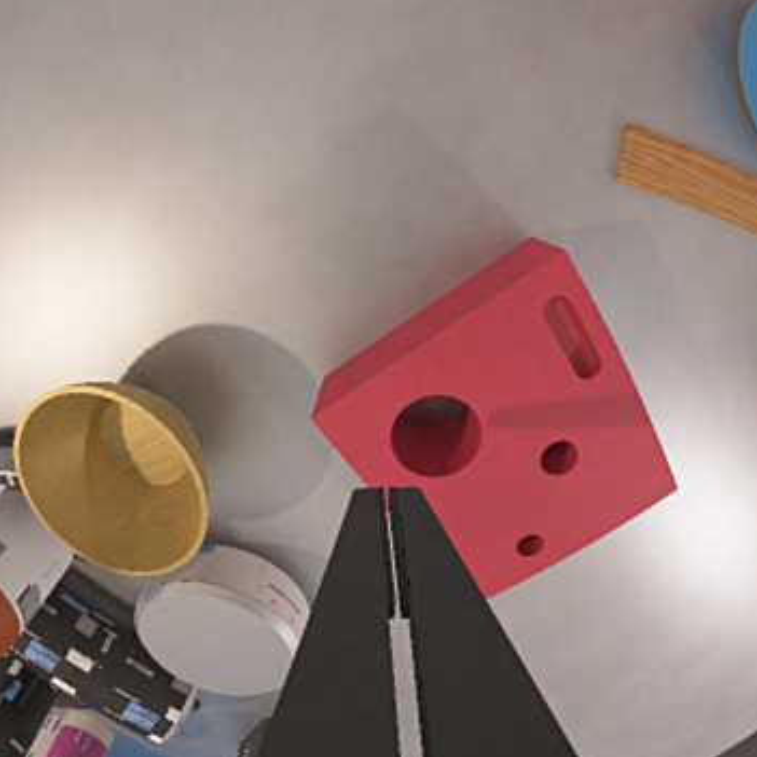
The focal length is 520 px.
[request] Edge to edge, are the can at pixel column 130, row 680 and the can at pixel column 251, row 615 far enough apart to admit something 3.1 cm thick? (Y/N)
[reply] N
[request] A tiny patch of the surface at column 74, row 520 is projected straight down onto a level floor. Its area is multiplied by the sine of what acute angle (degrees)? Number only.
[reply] 19
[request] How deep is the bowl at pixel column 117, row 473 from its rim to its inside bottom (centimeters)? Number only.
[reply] 4.0
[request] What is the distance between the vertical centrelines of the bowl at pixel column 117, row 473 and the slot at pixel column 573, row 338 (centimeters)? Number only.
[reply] 17.2
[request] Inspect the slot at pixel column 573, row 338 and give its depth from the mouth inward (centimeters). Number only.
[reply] 0.5
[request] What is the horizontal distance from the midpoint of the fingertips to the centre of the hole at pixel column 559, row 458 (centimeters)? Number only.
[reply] 6.0
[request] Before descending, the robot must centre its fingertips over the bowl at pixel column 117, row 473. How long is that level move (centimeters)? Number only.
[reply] 10.7
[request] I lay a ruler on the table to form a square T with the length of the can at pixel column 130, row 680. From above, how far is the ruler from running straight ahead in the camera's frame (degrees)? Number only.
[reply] 38
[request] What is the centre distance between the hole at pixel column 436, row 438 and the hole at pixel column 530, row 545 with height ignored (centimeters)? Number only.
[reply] 6.0
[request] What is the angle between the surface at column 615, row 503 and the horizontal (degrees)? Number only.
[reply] 0
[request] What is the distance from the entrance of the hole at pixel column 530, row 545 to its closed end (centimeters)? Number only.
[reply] 0.9
